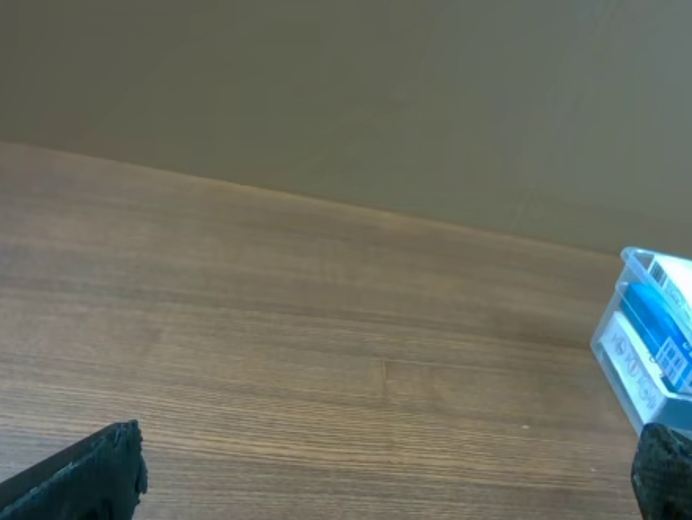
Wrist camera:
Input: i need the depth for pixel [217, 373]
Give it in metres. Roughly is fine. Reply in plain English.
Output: Depth: 0.35 meters.
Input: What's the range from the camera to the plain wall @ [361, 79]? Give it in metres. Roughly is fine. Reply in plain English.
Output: I'd estimate 0.55 meters.
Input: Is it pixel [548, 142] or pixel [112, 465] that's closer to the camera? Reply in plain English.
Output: Pixel [112, 465], I think.
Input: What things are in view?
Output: A wood-grain surface, a plain greyish wall-like surface, a clear container of white and blue boxes, and two dark gripper fingertips.
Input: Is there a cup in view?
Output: No, there isn't one.
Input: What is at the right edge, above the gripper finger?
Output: A clear plastic container holding small boxes
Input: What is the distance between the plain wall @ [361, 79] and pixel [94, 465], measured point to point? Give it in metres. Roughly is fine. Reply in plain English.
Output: Roughly 0.52 meters.
